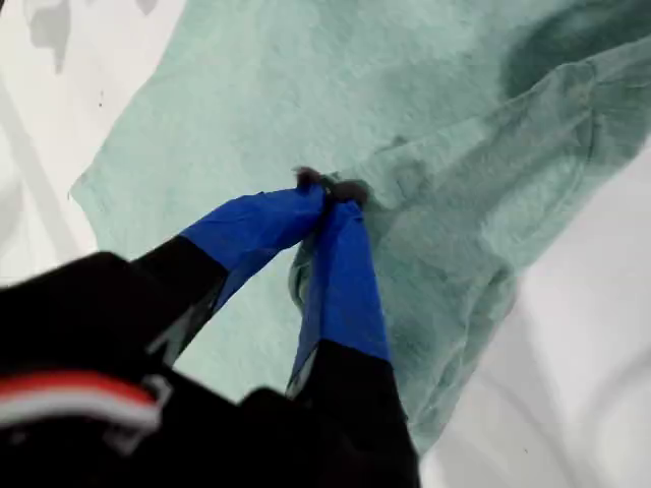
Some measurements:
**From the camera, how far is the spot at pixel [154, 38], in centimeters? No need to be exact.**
approx. 29cm

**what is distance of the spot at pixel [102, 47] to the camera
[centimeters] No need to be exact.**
approx. 33cm

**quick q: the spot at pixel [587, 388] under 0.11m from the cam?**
nope

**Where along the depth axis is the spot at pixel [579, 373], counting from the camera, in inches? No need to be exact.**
approx. 6in

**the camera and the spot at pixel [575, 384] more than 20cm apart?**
nope

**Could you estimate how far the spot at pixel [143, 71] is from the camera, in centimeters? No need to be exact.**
approx. 30cm

